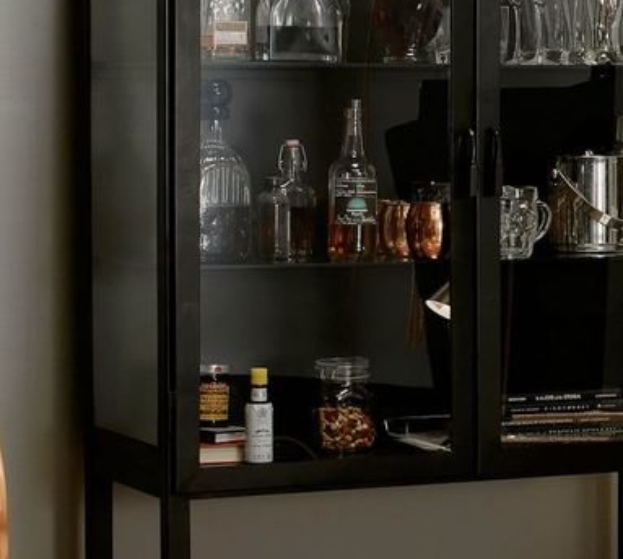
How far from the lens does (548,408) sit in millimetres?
3051

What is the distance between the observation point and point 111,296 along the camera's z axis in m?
3.01

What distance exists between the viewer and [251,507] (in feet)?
10.7

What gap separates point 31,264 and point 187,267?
42 centimetres

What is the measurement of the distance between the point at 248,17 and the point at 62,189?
0.47m

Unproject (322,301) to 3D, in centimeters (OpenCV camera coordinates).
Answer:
(2, 4, 295)

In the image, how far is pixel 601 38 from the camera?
309 centimetres

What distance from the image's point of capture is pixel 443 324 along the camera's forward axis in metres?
2.97

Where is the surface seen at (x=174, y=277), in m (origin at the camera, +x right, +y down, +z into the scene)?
(-0.21, 0.00, 2.80)

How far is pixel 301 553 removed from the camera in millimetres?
3303

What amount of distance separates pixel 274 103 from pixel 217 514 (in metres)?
0.78

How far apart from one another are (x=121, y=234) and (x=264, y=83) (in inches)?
13.2

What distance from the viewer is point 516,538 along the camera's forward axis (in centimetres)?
344

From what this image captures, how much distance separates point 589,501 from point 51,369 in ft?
3.50

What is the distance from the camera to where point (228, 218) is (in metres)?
2.88

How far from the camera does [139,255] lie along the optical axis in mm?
2903

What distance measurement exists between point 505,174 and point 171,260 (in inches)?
23.5

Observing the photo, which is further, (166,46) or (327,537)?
(327,537)

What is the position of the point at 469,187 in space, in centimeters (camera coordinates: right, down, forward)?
(25, -15, 295)
